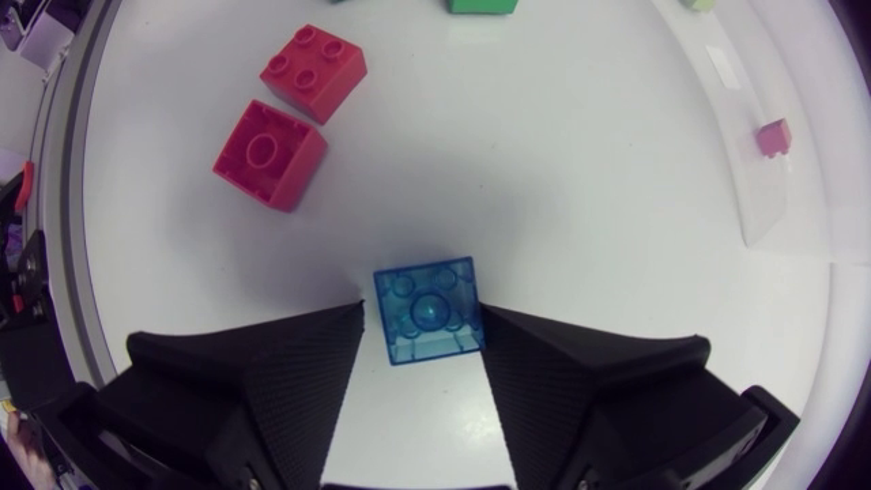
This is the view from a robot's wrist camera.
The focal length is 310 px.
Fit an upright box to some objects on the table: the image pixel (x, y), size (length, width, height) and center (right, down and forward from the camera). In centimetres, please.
1. red toy block: [272, 155]; [3.7, 3.2, 2.4]; [-6.1, -3.3, 10.3] cm
2. red toy block: [317, 70]; [3.7, 3.4, 2.3]; [-4.9, -6.9, 10.5] cm

